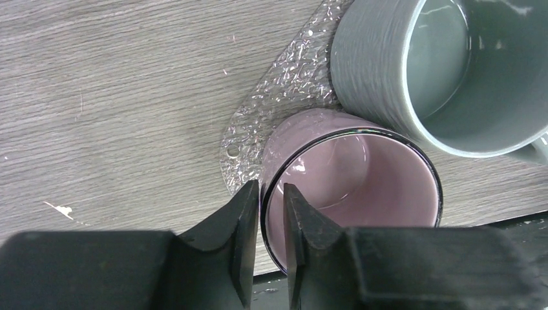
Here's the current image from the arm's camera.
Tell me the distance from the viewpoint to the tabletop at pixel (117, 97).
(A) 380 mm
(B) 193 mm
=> B
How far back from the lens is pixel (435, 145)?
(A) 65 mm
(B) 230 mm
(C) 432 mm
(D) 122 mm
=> D
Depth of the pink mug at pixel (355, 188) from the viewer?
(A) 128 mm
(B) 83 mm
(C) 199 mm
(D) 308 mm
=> C
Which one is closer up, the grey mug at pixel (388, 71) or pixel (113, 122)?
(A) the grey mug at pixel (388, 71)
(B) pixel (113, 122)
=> A
